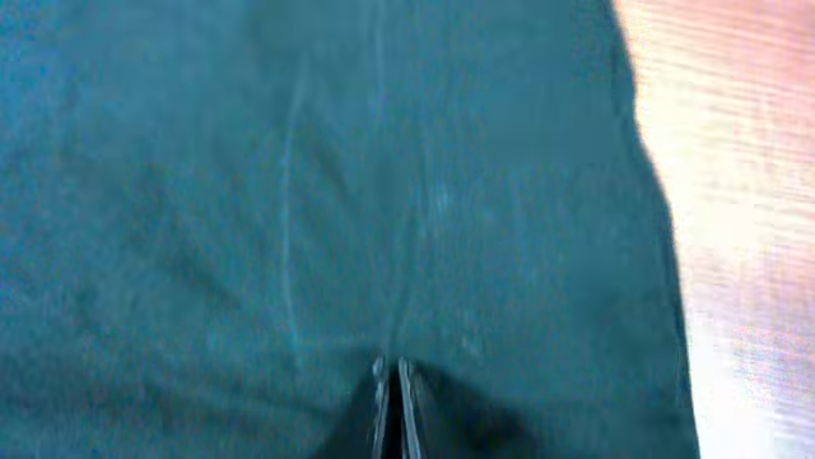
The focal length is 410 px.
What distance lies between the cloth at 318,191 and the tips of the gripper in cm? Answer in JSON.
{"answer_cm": 5.1}
